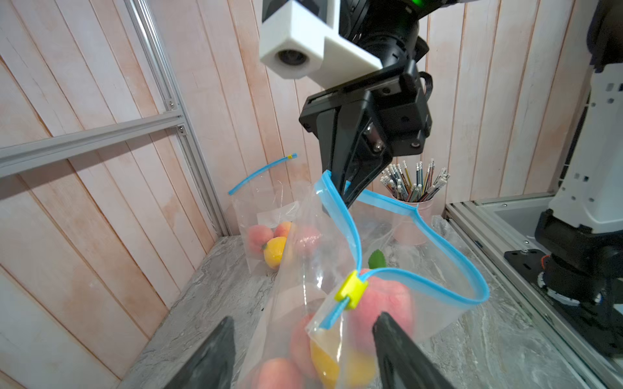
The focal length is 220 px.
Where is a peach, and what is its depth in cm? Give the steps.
Position in the image: (258, 232)
Endpoints: (247, 228), (265, 243)
Apparent span = √((265 − 247)² + (243 − 228)²) = 23 px
True span ≈ 6.2 cm
Distance from the camera = focal length × true span / apparent span = 220 × 6.2 / 23 = 59.3 cm
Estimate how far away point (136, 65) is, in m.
0.490
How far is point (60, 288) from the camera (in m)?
0.325
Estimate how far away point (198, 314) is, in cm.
47.9
